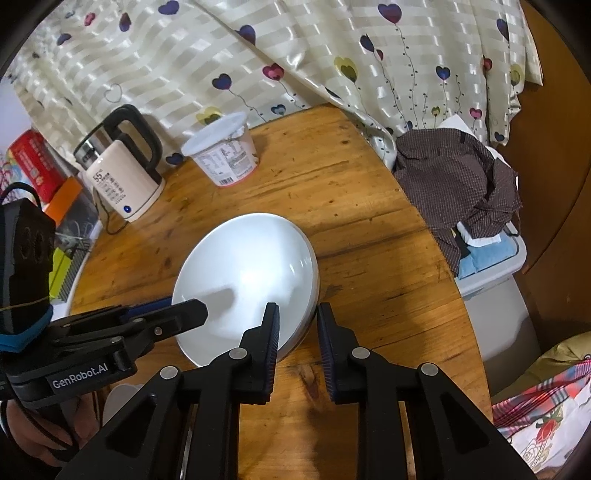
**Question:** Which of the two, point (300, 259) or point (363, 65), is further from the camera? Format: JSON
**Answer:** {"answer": "point (363, 65)"}

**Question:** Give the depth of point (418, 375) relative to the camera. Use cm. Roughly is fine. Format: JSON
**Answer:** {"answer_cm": 6}

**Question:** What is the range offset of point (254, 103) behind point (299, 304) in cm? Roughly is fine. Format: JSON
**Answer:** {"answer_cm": 33}

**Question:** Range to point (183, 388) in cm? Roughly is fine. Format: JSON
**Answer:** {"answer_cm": 6}

